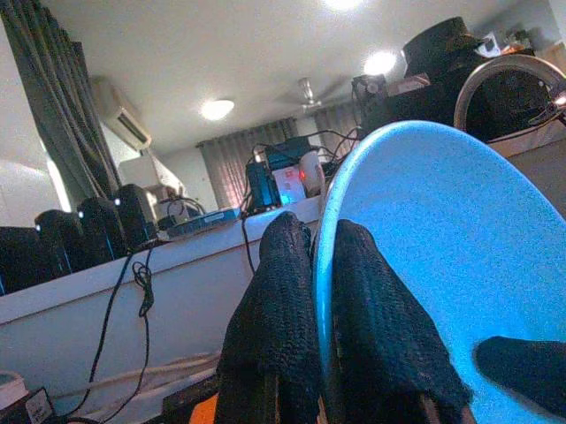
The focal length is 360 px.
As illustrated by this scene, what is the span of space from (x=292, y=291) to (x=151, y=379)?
0.536 metres

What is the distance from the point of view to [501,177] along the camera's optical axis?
0.162 m

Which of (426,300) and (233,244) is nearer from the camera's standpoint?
(426,300)

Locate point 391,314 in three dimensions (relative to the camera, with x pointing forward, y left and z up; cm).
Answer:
(6.3, -1.9, -1.8)

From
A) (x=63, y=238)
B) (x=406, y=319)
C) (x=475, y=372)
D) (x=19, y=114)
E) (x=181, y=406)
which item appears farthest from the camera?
(x=19, y=114)

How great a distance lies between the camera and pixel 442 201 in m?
0.168

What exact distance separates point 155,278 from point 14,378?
8.59 inches

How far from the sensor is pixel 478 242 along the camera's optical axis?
0.570 feet

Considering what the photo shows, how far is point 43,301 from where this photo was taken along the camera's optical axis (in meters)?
0.491

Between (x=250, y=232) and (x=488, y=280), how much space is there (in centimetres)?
39.0

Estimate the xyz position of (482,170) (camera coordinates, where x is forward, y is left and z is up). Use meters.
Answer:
(0.161, -0.090, 0.020)

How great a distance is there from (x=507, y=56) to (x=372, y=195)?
40.4 cm

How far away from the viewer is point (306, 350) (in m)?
0.059

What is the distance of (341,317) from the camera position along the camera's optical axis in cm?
6.8

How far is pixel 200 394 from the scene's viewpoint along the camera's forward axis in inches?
18.80

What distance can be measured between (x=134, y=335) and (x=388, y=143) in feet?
1.654

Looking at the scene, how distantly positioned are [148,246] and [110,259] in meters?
0.091

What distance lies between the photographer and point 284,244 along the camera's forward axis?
8.0 centimetres

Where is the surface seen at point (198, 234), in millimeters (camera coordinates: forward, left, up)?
(520, 127, -32)

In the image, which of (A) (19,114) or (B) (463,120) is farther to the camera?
(A) (19,114)

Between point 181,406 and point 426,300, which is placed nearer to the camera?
point 426,300

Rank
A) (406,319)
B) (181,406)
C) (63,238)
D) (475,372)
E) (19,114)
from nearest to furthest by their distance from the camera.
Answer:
(406,319)
(475,372)
(181,406)
(63,238)
(19,114)

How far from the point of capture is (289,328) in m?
0.060
